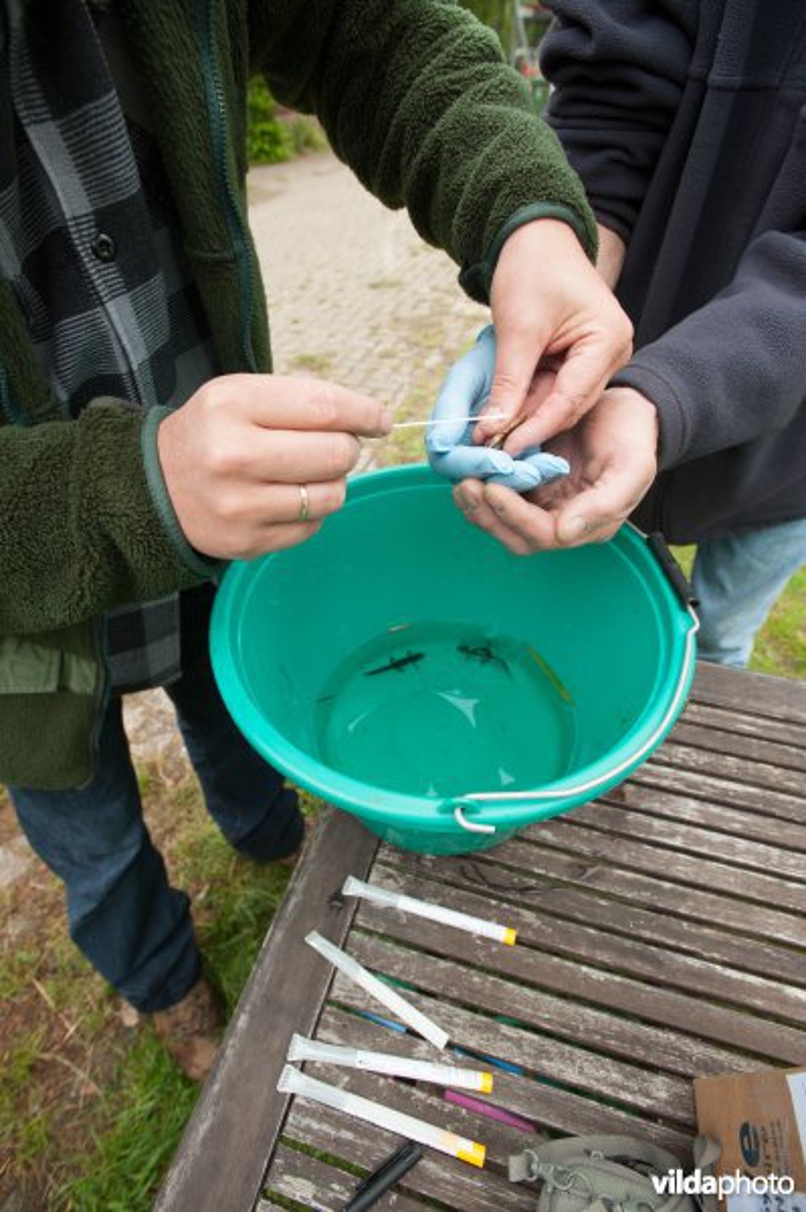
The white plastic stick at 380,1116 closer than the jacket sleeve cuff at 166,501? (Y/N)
N.

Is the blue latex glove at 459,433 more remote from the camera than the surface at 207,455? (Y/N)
Y.

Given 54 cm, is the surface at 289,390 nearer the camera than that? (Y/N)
Y.

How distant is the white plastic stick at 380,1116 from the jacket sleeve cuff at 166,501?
410 mm.

